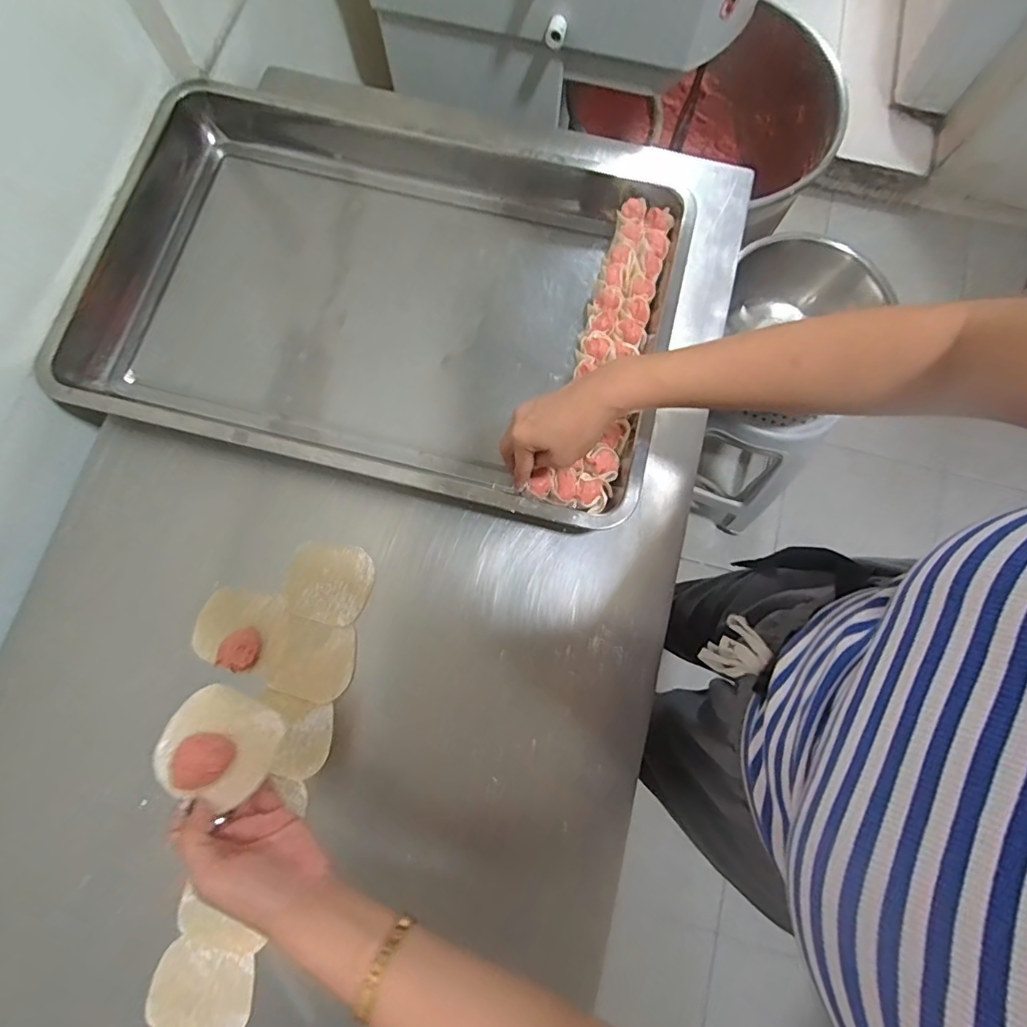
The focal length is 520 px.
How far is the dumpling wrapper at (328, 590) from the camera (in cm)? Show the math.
Opposite edges: (284, 585), (373, 585)
Actual span: about 8.6 cm
Apparent span = 373 - 284 = 89 px
Distance from the camera = focal length * actual span / apparent span = 520 * 8.6 / 89 = 50.2 cm
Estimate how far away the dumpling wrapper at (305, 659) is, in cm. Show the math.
Opposite edges: (264, 655), (356, 655)
Actual span: about 8.7 cm
Apparent span = 356 - 264 = 92 px
Distance from the camera = focal length * actual span / apparent span = 520 * 8.7 / 92 = 49.2 cm
